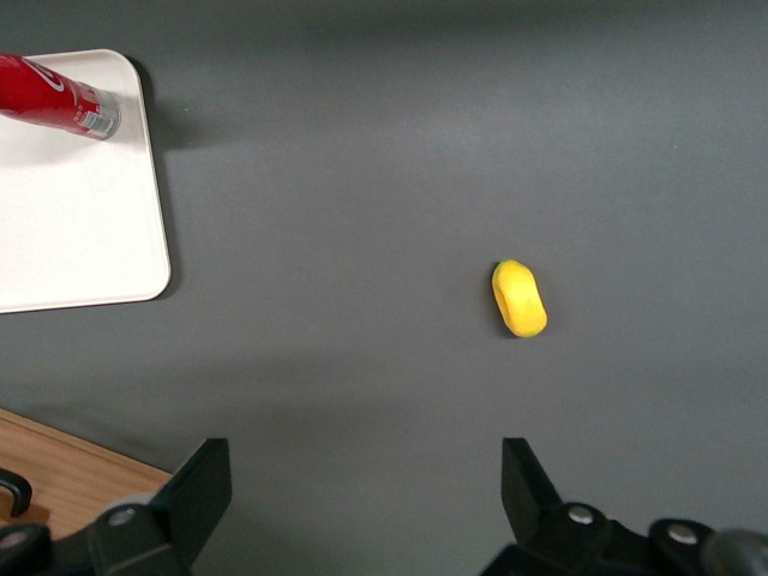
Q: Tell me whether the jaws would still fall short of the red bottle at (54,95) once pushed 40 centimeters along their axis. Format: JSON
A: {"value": false}
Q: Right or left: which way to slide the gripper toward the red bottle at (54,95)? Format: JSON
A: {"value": "left"}
